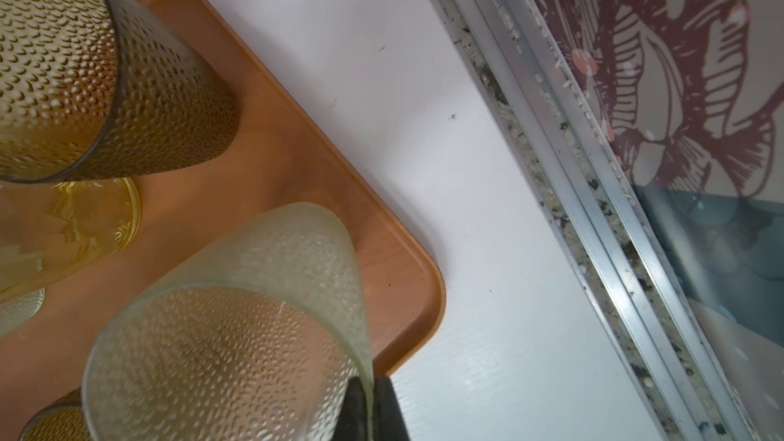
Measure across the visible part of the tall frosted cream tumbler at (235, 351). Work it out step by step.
Real span ≈ 7.4 cm
Edge pixels: (90, 356), (369, 348)
Apparent span = √((369 - 90)² + (356 - 348)²) = 279 px
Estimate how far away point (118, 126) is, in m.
0.107
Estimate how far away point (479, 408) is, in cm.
20.2
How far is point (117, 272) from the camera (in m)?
0.220
